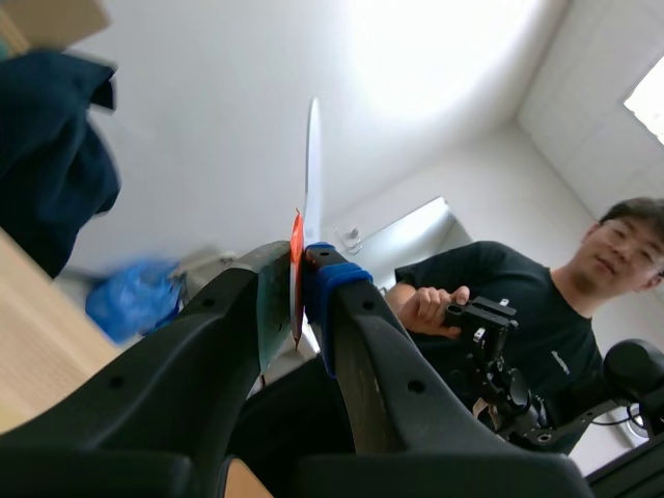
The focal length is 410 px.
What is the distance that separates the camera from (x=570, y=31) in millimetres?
1858

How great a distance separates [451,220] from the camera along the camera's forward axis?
2665 mm

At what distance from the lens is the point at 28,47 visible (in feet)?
1.504

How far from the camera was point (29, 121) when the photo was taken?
0.442 meters

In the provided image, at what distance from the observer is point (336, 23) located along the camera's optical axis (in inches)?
50.14

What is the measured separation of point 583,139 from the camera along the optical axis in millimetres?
2161

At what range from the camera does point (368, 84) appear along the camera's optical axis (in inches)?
63.60

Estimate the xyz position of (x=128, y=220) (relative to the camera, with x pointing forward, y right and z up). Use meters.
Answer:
(1.611, -0.840, 0.104)

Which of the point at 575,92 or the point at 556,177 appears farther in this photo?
the point at 556,177

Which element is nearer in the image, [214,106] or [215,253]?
[214,106]

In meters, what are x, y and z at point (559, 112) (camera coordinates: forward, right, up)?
(2.211, 1.217, 0.737)

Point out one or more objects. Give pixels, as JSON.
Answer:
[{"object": "person", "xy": [520, 310]}, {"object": "white paddle", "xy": [312, 157]}]

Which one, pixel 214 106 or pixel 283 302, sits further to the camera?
pixel 214 106

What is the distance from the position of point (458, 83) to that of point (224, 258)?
1.467 meters

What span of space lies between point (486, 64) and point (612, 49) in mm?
513

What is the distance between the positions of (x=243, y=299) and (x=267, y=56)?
1.328m

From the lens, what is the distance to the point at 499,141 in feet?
8.627

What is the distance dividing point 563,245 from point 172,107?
7.530 feet
